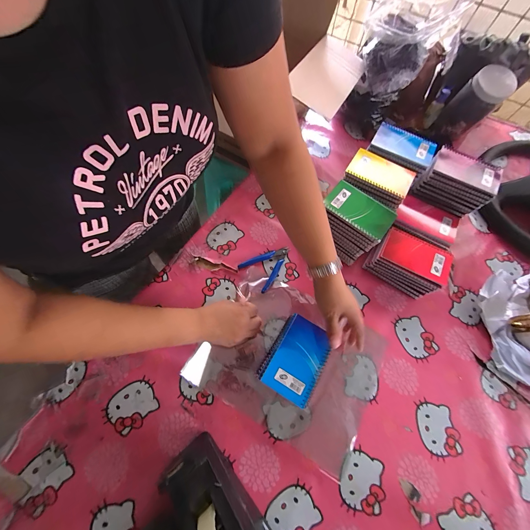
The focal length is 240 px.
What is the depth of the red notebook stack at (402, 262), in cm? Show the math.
Endpoints: (373, 248), (447, 285)
True size ≈ 18.0 cm
Size in pixels = √((447 − 373)² + (285 − 248)²) = 83 px
Distance from the camera = focal length × true size / size in pixels = 240 × 18.0 / 83 = 52.0 cm
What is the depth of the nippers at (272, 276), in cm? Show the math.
Endpoints: (237, 268), (287, 249)
True size ≈ 12.0 cm
Size in pixels = √((287 − 237)² + (268 − 249)²) = 53 px
Distance from the camera = focal length × true size / size in pixels = 240 × 12.0 / 53 = 54.3 cm
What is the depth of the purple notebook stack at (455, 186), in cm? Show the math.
Endpoints: (424, 171), (494, 197)
True size ≈ 17.1 cm
Size in pixels = √((494 − 424)² + (197 − 171)²) = 75 px
Distance from the camera = focal length × true size / size in pixels = 240 × 17.1 / 75 = 54.7 cm
